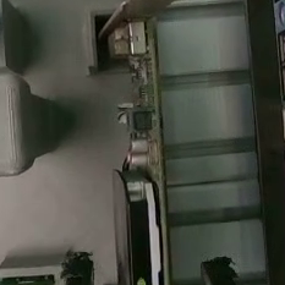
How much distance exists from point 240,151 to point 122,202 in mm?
101

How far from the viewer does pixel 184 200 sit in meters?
0.283

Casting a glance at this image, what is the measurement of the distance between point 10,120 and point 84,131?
143 mm

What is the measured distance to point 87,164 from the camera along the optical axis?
275mm

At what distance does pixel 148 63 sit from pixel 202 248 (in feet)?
0.434

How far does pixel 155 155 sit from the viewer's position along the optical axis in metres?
0.199

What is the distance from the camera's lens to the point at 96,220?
0.276m

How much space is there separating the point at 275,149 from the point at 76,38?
127mm

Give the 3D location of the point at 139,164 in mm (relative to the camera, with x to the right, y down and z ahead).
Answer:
(-1, 9, 209)

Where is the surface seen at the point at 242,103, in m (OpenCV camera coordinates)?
(0.057, -0.023, 0.280)

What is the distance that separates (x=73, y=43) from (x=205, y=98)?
0.269 feet

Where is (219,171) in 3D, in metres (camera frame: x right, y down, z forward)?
(0.044, 0.017, 0.282)

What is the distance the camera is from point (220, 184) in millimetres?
282

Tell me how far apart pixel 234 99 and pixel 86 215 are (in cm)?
10.8

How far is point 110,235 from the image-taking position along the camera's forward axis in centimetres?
27.7

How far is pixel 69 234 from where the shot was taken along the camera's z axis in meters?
0.276

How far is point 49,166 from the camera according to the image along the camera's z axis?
274mm

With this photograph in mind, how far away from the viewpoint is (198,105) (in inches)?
11.02
